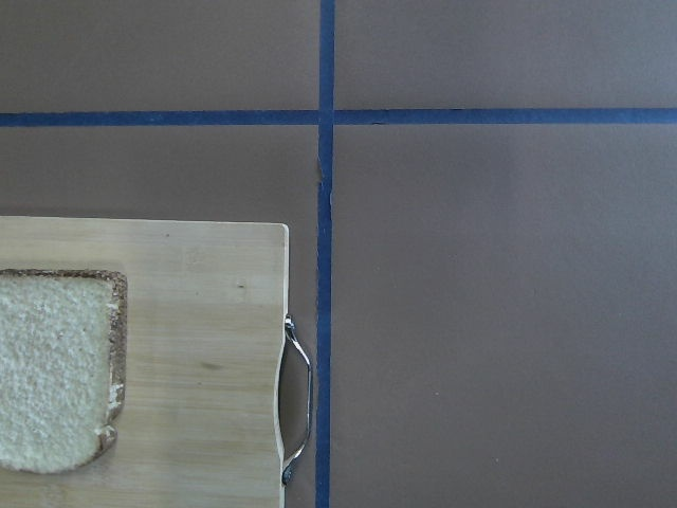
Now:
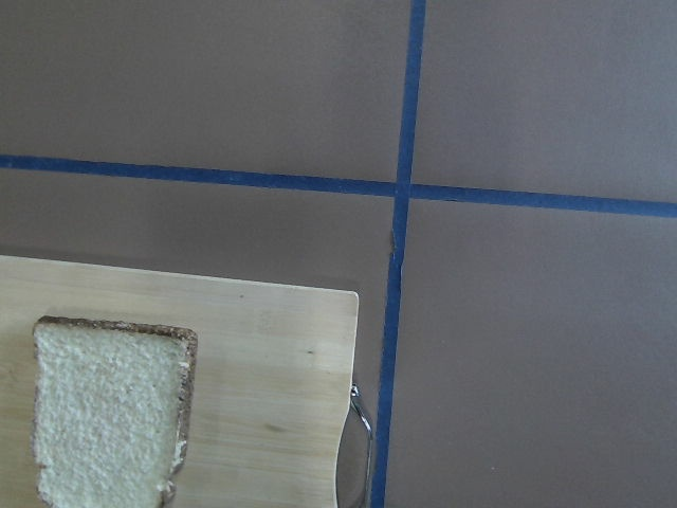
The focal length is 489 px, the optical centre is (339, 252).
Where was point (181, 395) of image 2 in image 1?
[111, 337]
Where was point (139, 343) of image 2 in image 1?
[65, 288]
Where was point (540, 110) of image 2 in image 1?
[460, 23]
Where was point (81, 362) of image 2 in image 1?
[11, 311]
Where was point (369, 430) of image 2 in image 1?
[309, 363]
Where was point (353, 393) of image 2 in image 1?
[288, 325]
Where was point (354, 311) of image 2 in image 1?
[283, 242]
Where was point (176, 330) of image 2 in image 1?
[101, 272]
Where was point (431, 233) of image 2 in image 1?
[357, 158]
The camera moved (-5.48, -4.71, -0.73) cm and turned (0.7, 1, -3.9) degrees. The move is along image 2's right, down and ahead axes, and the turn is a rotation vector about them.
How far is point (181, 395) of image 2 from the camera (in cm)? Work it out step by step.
Same point in image 1: (111, 337)
Lens distortion: small
With the camera's turn undone = (111, 337) rotated by (-0.7, -1, 3.9) degrees = (95, 328)
Shift in x = 95 - 181 = -86 px
Pixels from centre = 95 - 339 = -244 px
Depth = (focal length · move right - pixels from centre · move ahead) / shift = (489 · (-5.48) - (-244) · (-0.73)) / (-86) = (-2679.72 - 178.12) / (-86) = -2857.84 / (-86) = 33.2 cm
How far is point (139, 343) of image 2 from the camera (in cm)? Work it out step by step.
Same point in image 1: (65, 288)
Lens distortion: small
With the camera's turn undone = (65, 288) rotated by (-0.7, -1, 3.9) degrees = (51, 275)
Shift in x = 51 - 139 = -88 px
Pixels from centre = 51 - 339 = -288 px
Depth = (focal length · move right - pixels from centre · move ahead) / shift = (489 · (-5.48) - (-288) · (-0.73)) / (-88) = (-2679.72 - 210.24) / (-88) = -2889.96 / (-88) = 32.8 cm
